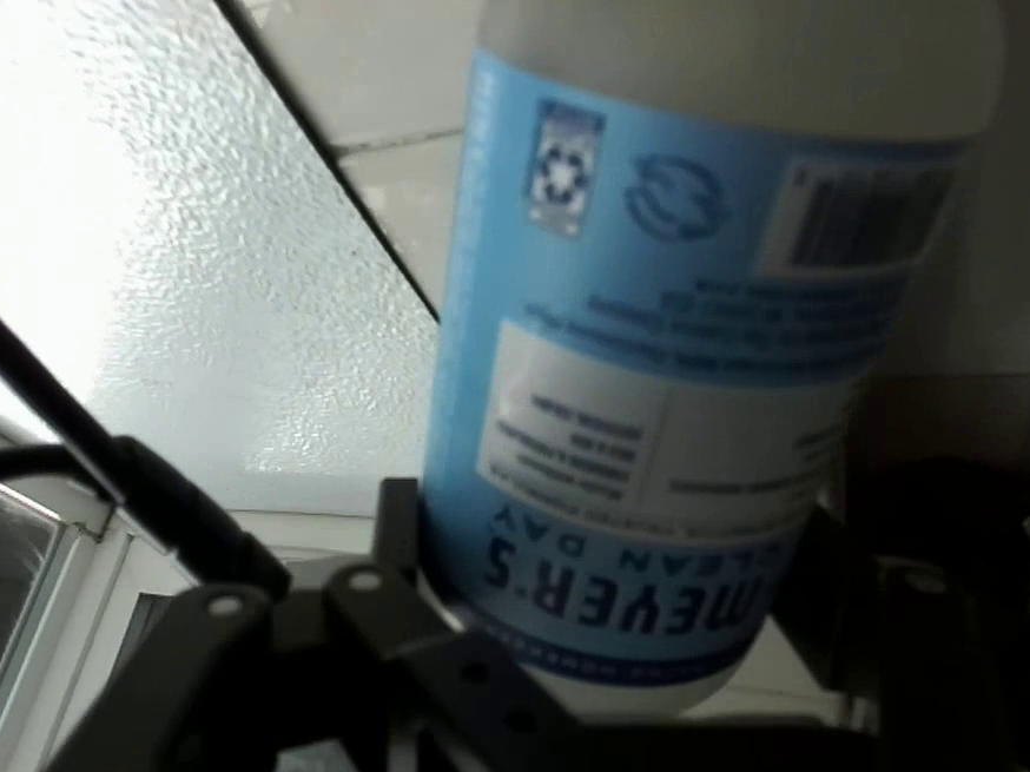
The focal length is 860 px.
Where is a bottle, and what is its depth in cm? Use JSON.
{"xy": [664, 296], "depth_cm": 10.2}
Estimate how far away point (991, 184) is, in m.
0.30
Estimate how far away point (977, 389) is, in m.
0.39
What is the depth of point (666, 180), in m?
0.10
